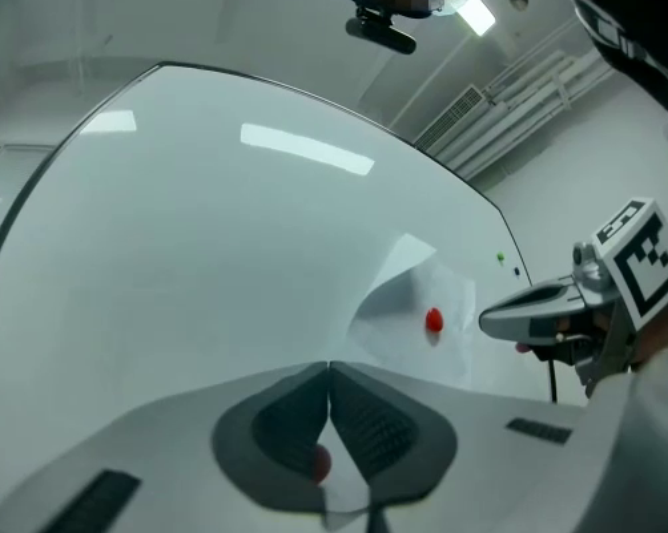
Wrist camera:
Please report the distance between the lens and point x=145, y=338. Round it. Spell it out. ten centimetres
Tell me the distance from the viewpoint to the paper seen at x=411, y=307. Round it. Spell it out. twenty-two centimetres
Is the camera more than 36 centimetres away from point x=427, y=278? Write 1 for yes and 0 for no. 0
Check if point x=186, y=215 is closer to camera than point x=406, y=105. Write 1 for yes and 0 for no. 1
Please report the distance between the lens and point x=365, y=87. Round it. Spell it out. one hundred thirty-nine centimetres
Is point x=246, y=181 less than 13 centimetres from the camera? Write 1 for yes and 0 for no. 0
